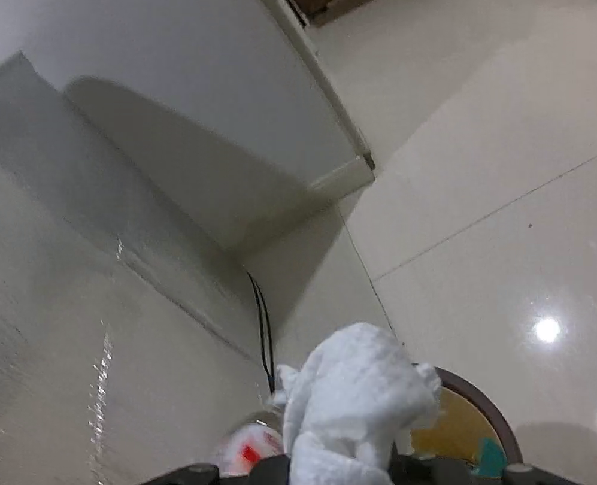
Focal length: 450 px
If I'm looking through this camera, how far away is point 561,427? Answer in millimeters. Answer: 473
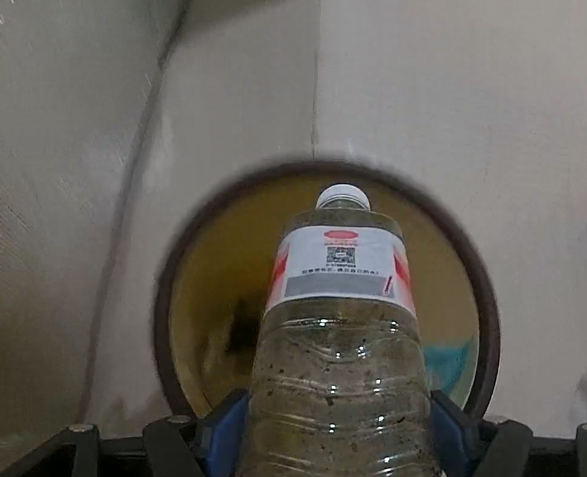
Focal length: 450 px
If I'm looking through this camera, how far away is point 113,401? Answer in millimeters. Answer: 464
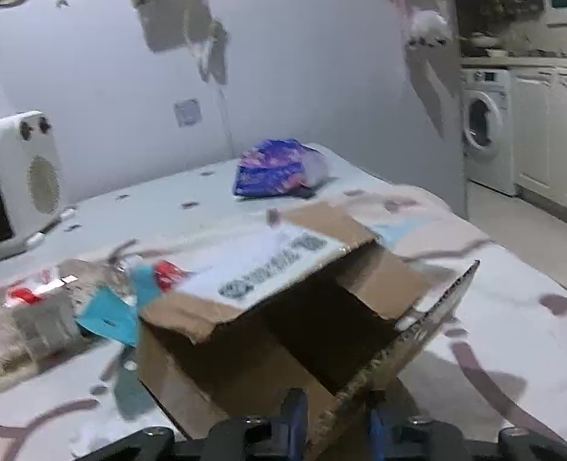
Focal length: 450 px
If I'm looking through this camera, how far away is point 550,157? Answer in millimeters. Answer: 2121
